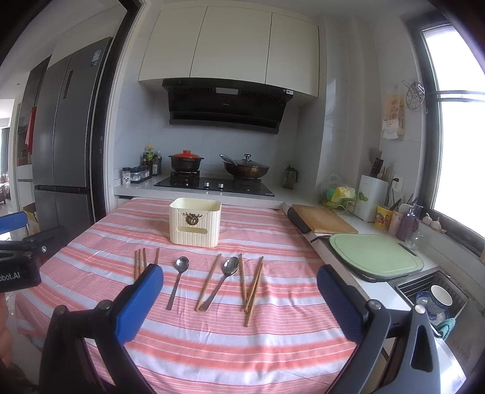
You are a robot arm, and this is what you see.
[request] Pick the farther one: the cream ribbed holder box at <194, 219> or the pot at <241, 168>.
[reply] the pot
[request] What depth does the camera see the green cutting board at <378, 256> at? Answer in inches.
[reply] 18.4 in
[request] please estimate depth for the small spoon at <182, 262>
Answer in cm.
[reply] 46.7 cm
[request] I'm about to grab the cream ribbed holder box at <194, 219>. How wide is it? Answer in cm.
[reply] 16.1 cm
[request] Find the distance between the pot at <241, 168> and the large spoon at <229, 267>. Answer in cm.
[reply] 79.8 cm
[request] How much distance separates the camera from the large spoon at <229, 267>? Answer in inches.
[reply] 19.0 in
